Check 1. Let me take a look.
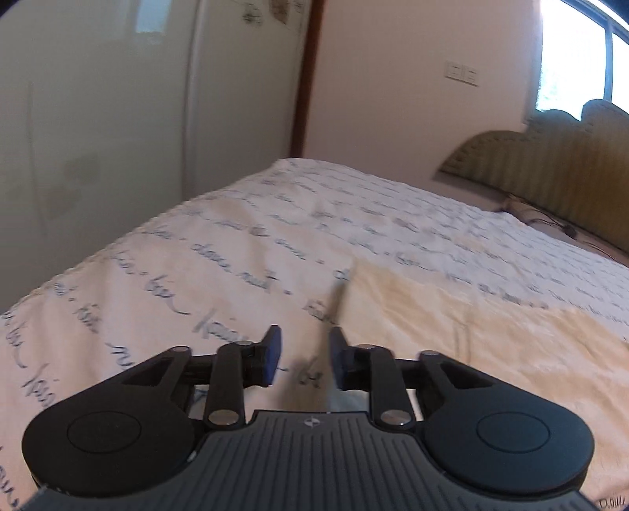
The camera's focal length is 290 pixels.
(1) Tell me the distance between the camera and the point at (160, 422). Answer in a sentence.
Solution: The photo places the point at (160, 422) at a depth of 5.4 centimetres.
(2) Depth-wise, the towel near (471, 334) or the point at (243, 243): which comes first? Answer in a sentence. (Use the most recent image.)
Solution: Between the towel near (471, 334) and the point at (243, 243), the lens is nearest to the towel near (471, 334).
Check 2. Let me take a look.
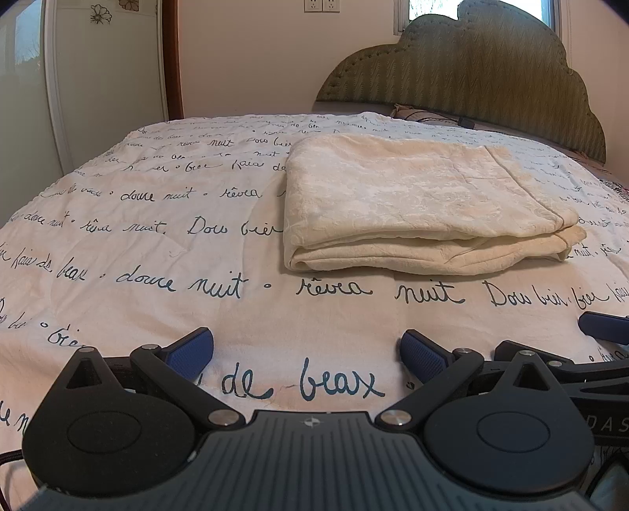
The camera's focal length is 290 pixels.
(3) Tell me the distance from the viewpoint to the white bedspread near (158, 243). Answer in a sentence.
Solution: The distance between the lens and the white bedspread near (158, 243) is 21.5 centimetres.
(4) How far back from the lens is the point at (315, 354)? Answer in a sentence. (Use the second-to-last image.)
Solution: The point at (315, 354) is at a depth of 21.5 centimetres.
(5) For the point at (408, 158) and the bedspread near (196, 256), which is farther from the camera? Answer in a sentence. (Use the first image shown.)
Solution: From the camera's viewpoint, the farther of the point at (408, 158) and the bedspread near (196, 256) is the point at (408, 158).
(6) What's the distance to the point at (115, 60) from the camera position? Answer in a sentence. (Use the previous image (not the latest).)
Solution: Measured from the camera, the point at (115, 60) is 43.0 centimetres away.
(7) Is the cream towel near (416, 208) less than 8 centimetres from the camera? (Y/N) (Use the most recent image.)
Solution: N
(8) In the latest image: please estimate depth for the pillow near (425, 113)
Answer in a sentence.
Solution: The pillow near (425, 113) has a depth from the camera of 112.0 centimetres.
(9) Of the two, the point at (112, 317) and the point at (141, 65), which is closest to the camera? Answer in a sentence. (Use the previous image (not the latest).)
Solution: Looking at the point at (112, 317) and the point at (141, 65), what sits nearer the lens is the point at (112, 317).
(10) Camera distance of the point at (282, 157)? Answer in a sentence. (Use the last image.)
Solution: From where the picture was taken, the point at (282, 157) is about 37.1 centimetres away.
